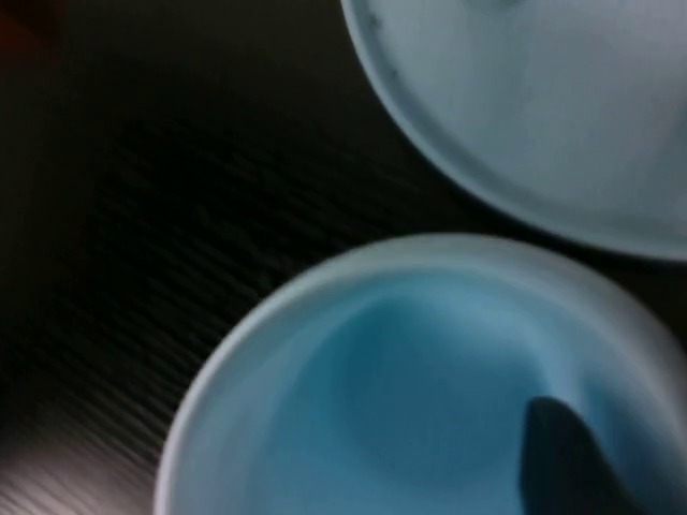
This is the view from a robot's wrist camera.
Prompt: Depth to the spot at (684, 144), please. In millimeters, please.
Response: It's roughly 170 millimeters from the lens.

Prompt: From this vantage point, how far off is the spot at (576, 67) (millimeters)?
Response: 179 millimeters, roughly.

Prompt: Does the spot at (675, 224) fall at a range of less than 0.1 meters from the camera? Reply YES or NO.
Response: NO

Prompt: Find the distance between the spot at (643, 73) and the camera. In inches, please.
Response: I'd estimate 6.9 inches.

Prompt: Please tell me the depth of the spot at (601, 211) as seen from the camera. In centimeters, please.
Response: Roughly 17.4 centimeters from the viewpoint.

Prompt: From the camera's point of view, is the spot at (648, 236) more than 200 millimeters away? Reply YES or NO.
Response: NO

